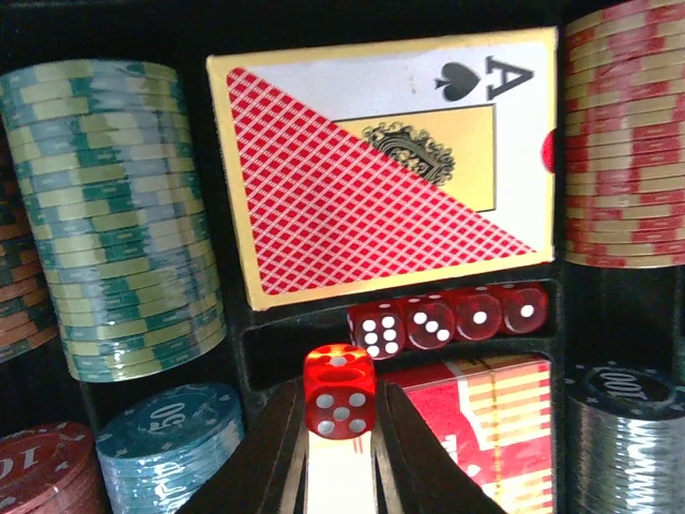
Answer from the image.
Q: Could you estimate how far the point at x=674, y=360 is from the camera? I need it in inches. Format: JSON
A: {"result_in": 5.6}
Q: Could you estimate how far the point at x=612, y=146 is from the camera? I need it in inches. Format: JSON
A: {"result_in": 4.4}
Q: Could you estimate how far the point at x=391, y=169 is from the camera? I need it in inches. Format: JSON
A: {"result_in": 4.3}
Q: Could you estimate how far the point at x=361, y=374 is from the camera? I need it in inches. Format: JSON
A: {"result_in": 3.7}
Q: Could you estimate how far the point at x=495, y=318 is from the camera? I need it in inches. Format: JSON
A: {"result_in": 5.2}
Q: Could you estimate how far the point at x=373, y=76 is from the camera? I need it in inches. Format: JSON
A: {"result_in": 4.1}
